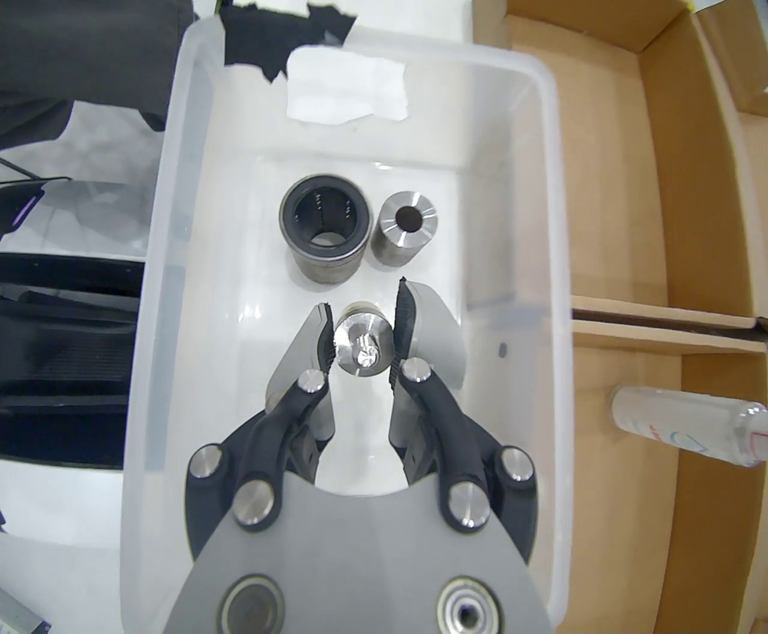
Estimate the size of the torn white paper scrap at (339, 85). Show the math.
Actual span ≈ 7.1 cm
Opposite edges: (287, 85), (404, 85)
Span in pixels = 404 - 287 = 117 px
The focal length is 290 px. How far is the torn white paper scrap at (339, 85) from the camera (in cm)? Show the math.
Distance from the camera = focal length × actual span / span in pixels = 290 × 7.1 / 117 = 17.6 cm
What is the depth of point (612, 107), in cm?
27.0
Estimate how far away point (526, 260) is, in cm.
16.1
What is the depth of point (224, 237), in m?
0.217
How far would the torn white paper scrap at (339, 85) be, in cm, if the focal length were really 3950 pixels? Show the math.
Distance from the camera = focal length × actual span / span in pixels = 3950 × 7.1 / 117 = 239.7 cm
